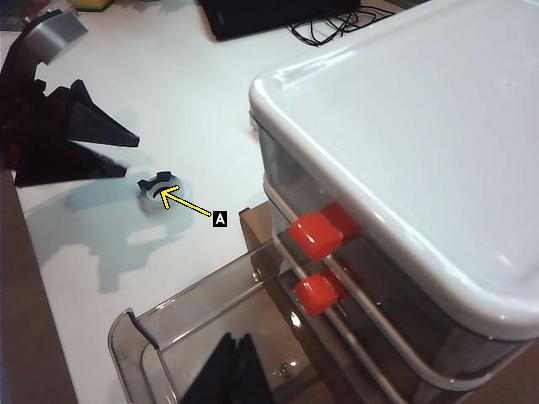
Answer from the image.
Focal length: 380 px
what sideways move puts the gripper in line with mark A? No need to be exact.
Looks like 132 millimetres to the left.
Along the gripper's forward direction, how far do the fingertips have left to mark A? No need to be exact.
329 millimetres or so.
